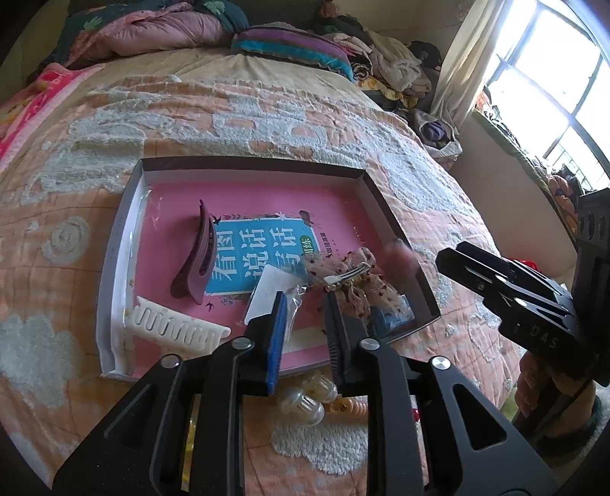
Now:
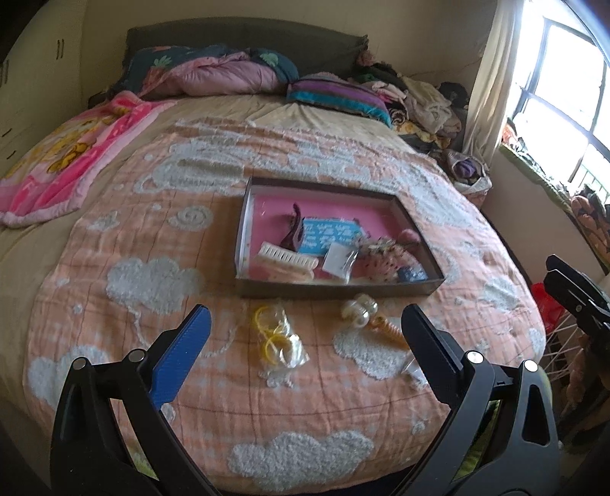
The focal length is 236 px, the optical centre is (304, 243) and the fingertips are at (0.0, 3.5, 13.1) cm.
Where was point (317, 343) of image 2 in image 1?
[248, 445]
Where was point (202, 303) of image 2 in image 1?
[84, 393]
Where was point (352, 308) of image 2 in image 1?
[296, 403]
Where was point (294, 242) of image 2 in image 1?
[190, 283]
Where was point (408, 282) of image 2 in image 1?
[388, 332]
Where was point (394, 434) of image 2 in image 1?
out of view
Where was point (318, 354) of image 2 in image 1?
[251, 459]
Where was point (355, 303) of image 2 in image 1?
[301, 395]
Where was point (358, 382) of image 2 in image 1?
[313, 484]
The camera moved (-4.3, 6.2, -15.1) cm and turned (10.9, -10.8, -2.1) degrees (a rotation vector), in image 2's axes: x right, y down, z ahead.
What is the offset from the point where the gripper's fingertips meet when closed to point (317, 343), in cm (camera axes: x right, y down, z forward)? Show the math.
Same point in image 1: (248, 445)
Lens distortion: too large to triangulate
Depth by eye ≈ 25.3 cm
Right of the camera ≈ 1.5 cm
Down from the camera ≈ 11.5 cm
Offset = (right, down, depth) - fingertips = (1.5, 11.5, 25.3) - (0.0, 3.5, 13.1) = (1.5, 8.0, 12.2) cm
Between the fingers? no
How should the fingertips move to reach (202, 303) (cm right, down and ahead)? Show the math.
Same point in image 1: (84, 393)
Lens distortion: too large to triangulate
Depth by eye ≈ 25.4 cm
Right of the camera ≈ -12.1 cm
Down from the camera ≈ 7.1 cm
Offset = (right, down, depth) - fingertips = (-12.1, 7.1, 25.4) - (0.0, 3.5, 13.1) = (-12.1, 3.6, 12.3) cm
Between the fingers? no
